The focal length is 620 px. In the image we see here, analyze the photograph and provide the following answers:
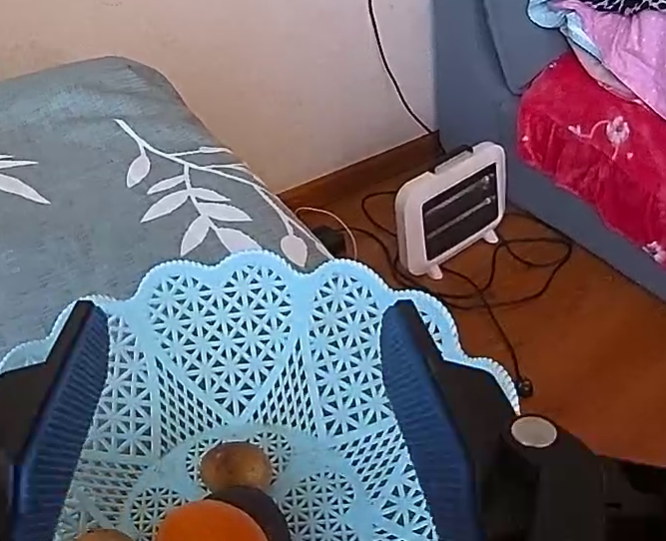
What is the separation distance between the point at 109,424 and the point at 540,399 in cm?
100.3

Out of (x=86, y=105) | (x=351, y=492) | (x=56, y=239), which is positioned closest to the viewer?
(x=351, y=492)

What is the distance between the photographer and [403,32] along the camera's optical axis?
148.2 centimetres

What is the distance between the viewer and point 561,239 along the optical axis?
143.2 cm

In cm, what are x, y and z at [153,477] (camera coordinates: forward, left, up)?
(25.2, 7.5, -9.3)

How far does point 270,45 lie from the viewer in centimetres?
130.3

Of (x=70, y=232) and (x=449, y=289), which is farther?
(x=449, y=289)

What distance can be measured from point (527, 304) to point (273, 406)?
1113mm

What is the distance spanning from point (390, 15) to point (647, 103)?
674mm

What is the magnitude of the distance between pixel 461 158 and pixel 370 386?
3.685 feet

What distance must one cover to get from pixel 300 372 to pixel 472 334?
3.366ft

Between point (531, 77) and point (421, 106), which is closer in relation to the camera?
point (531, 77)

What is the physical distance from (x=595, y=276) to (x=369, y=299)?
4.018 feet

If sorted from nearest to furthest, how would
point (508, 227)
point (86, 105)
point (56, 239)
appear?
point (56, 239), point (86, 105), point (508, 227)

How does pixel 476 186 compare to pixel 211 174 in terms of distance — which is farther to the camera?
pixel 476 186

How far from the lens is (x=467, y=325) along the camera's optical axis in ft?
4.151

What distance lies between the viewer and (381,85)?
60.49 inches

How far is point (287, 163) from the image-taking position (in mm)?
1507

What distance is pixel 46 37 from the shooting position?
1.026 metres

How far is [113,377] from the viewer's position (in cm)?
26.2

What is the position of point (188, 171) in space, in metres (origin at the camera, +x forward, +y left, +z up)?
(0.426, 0.103, 0.070)

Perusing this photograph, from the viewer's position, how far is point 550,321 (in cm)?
125.1

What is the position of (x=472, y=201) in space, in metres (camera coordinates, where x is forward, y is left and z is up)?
(1.366, -0.318, 0.149)
